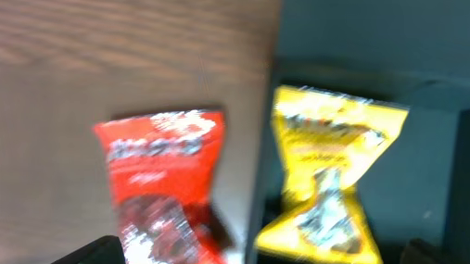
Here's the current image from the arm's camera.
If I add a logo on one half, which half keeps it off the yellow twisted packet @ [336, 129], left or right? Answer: left
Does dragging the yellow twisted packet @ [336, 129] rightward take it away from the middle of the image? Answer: yes
